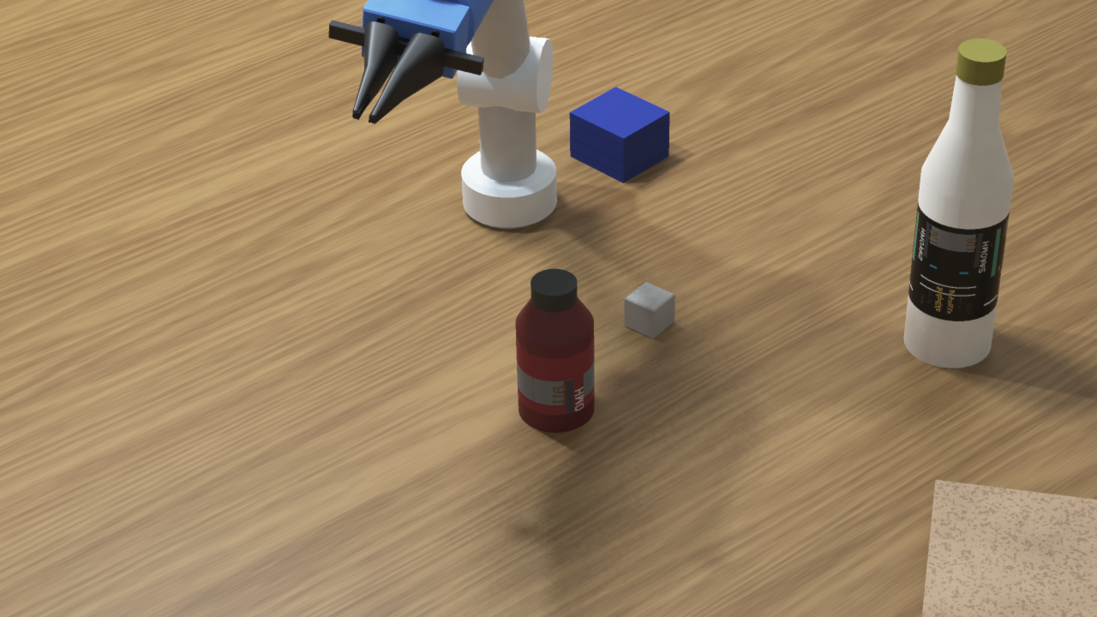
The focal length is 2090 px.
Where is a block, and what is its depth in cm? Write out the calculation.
Position in the image: (650, 309)
Edge pixels: (624, 299), (674, 321)
Apparent span = √((674 - 624)² + (321 - 299)²) = 55 px
Physical span ≈ 4.0 cm
Depth = focal length · physical span / apparent span = 2090 · 4.0 / 55 = 152.0 cm
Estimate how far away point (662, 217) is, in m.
1.586
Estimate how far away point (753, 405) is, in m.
1.403
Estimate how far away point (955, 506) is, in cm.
129.0
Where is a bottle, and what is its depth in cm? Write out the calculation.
Position in the image: (962, 219)
Edge pixels: (918, 197), (1009, 208)
Apparent span = √((1009 - 918)² + (208 - 197)²) = 92 px
Physical span ≈ 5.8 cm
Depth = focal length · physical span / apparent span = 2090 · 5.8 / 92 = 131.8 cm
